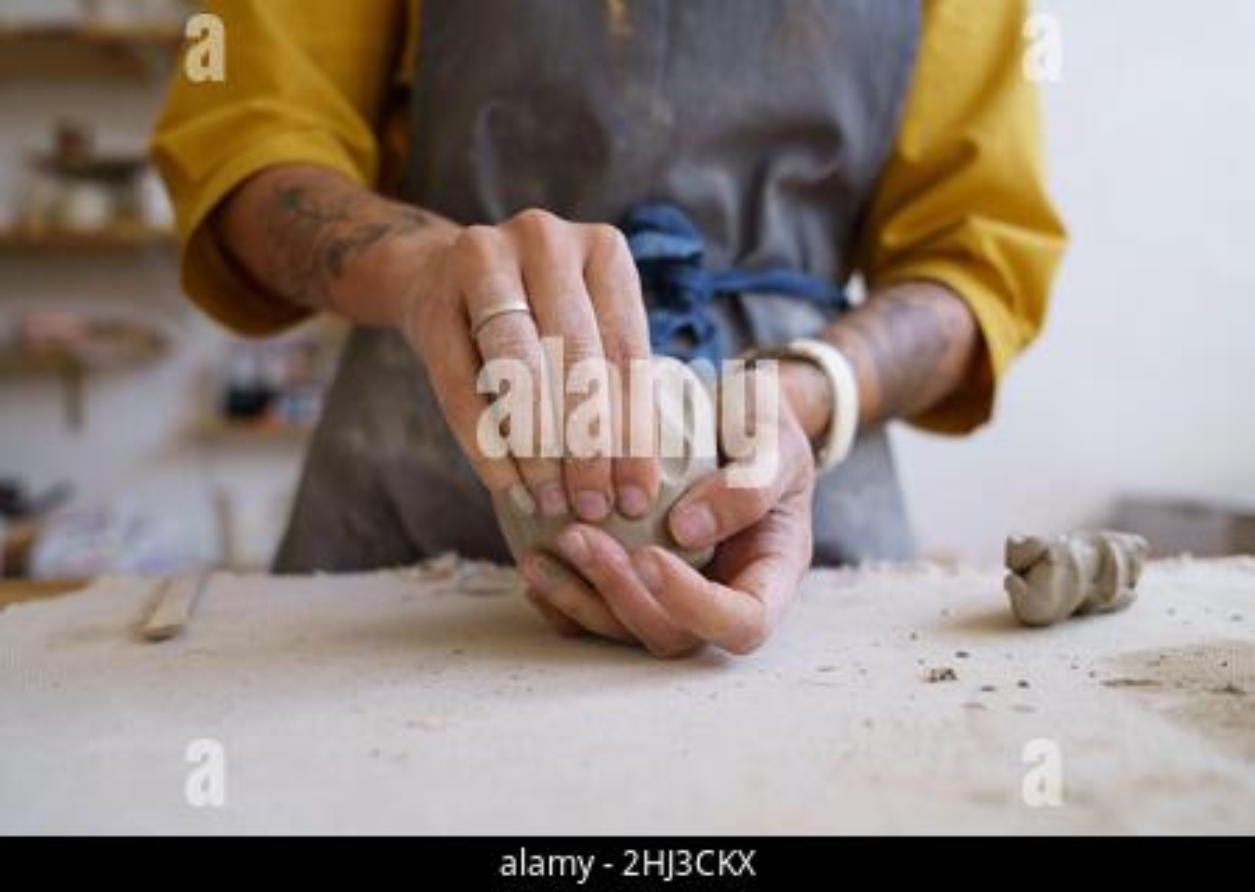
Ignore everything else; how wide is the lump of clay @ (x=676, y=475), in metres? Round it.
Approx. 0.07 metres
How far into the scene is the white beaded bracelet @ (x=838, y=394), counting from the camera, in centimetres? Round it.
Approx. 56 centimetres
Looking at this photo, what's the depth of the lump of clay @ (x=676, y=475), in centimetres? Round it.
Approx. 47 centimetres
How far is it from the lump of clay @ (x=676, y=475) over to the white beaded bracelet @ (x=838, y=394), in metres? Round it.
Approx. 0.11 metres
